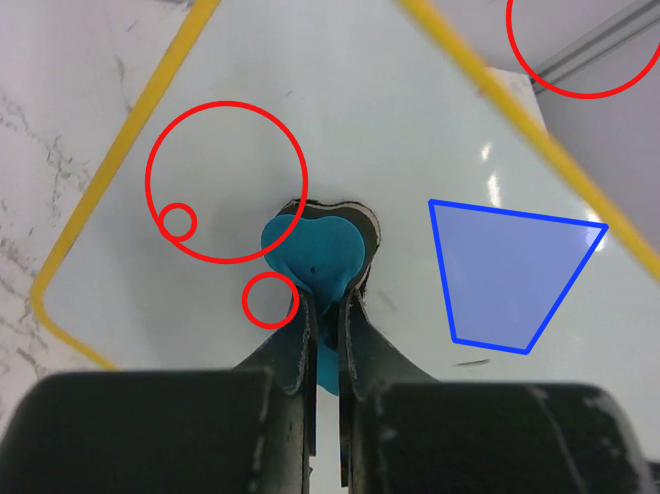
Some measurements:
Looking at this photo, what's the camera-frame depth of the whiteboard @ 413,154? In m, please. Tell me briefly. 0.141 m or so.
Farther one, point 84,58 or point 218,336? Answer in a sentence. It's point 84,58.
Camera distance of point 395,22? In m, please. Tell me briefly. Looks like 0.129 m.
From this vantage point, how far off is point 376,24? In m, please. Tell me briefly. About 0.130 m.
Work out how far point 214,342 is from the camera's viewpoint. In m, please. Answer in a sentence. It's roughly 0.185 m from the lens.
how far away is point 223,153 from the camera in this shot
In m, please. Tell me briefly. Roughly 0.154 m from the viewpoint.
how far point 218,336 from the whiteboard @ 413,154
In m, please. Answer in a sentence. The distance is about 0.116 m.
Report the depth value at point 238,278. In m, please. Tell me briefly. 0.170 m or so.
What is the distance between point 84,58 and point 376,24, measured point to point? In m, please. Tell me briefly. Approximately 0.215 m.
